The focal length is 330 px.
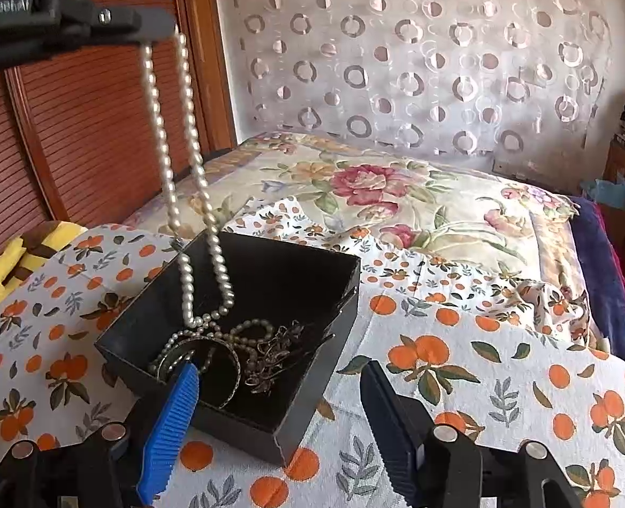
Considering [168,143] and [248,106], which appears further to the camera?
[248,106]

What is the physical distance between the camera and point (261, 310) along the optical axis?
9.93 inches

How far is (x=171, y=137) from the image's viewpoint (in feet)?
3.616

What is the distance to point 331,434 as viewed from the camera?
0.566ft

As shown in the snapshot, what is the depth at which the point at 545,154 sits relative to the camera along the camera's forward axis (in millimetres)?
1513

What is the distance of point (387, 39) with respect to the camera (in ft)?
5.106

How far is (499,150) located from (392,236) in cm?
137.7

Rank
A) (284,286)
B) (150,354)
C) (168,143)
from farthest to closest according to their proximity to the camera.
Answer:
(168,143) > (284,286) > (150,354)

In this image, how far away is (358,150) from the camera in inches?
51.68

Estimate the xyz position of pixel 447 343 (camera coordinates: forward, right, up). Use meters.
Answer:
(0.220, 0.099, -0.062)

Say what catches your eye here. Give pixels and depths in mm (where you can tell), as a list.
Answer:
- black box [324, 300]: 228 mm
- bed [415, 192]: 998 mm
- orange-print cloth [495, 396]: 181 mm
- pearl necklace [165, 164]

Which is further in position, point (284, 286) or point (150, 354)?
point (284, 286)

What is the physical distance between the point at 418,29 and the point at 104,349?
1.976 meters

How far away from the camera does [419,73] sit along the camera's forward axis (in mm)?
1605

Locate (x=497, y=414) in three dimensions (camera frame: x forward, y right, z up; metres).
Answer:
(0.171, 0.123, -0.099)

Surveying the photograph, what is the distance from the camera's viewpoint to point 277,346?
0.215m

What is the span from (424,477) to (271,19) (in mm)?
2257

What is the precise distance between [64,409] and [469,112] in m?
2.037
